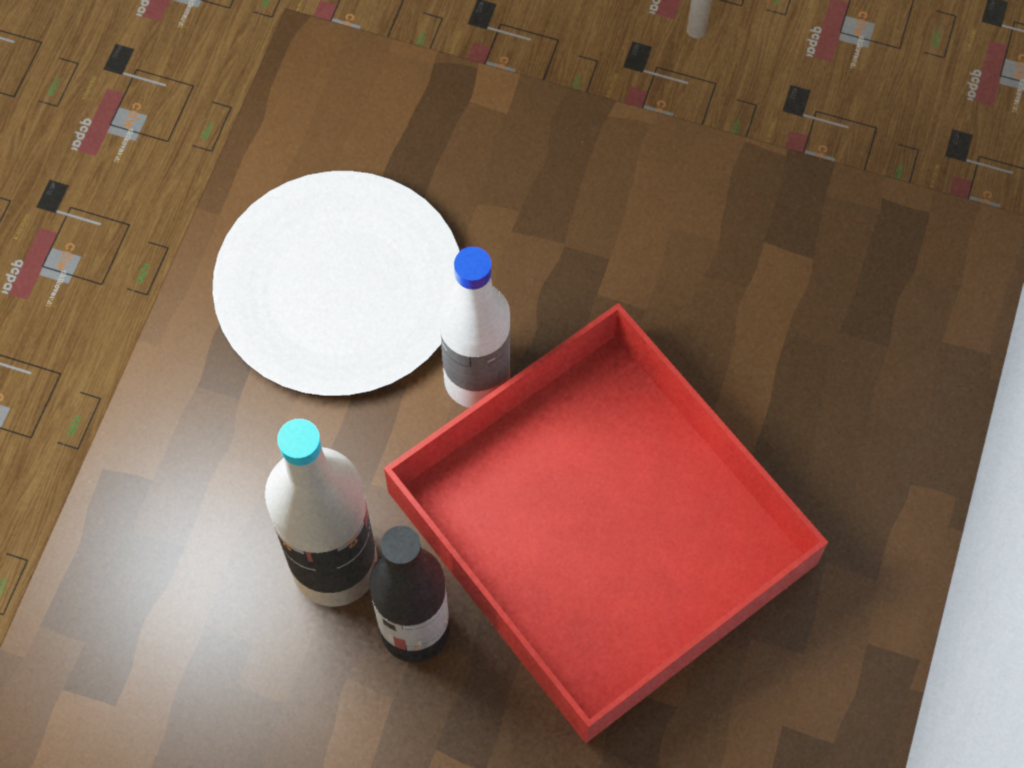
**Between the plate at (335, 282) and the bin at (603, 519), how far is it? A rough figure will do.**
34cm

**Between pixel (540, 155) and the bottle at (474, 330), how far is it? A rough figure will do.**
31cm

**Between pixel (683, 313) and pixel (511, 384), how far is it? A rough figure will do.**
20cm

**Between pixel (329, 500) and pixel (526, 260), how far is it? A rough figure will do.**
41cm

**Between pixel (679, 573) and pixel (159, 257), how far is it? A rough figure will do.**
113cm

